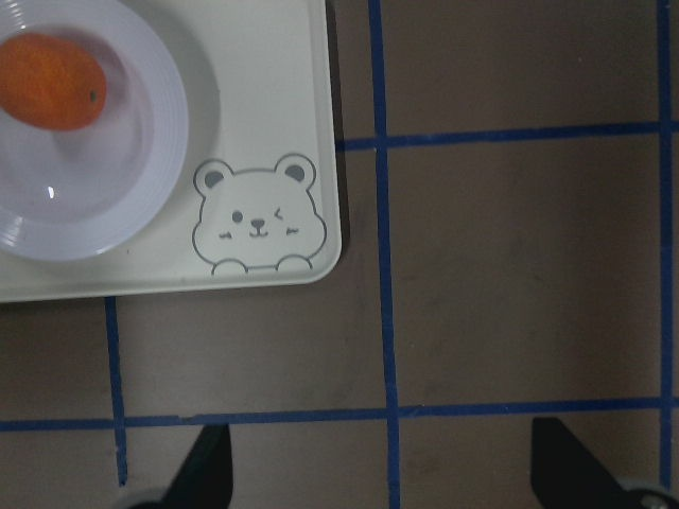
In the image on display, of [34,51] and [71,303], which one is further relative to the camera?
[71,303]

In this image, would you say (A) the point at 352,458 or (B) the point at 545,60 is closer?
(B) the point at 545,60

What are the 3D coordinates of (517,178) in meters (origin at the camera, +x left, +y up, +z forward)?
(-0.147, 0.062, 0.421)

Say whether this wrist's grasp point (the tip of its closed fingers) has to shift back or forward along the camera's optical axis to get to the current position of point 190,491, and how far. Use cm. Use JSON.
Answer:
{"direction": "back", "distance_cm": 4.9}

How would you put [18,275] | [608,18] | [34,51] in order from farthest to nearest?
1. [18,275]
2. [608,18]
3. [34,51]

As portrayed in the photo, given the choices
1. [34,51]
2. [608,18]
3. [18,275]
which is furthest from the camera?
[18,275]

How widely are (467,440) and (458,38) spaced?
0.350 meters

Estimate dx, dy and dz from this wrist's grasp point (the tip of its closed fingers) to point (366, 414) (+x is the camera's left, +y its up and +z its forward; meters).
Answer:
(-0.008, -0.086, 0.280)

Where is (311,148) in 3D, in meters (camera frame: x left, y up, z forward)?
(0.030, 0.088, 0.421)

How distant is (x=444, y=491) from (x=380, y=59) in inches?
15.17

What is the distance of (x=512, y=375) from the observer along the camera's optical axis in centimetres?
43.3

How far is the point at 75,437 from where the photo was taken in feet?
1.442

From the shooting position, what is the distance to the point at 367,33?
16.32 inches

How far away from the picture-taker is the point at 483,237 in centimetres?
42.5

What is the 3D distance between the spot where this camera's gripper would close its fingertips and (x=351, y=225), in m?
0.280

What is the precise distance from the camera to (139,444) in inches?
17.31

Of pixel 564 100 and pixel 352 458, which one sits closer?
pixel 564 100

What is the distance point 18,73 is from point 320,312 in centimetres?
29.6

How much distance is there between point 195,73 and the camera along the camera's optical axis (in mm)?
419

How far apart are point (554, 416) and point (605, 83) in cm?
29.1

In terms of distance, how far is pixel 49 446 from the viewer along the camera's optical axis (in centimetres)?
44.0

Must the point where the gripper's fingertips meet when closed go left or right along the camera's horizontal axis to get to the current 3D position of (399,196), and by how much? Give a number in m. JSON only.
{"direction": "right", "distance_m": 0.035}

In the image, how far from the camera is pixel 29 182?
1.415 ft

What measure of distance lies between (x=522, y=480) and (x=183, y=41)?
48.7 cm

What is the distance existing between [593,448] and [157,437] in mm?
390

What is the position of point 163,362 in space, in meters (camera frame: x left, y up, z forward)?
(0.163, -0.099, 0.438)

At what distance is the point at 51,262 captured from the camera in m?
0.435
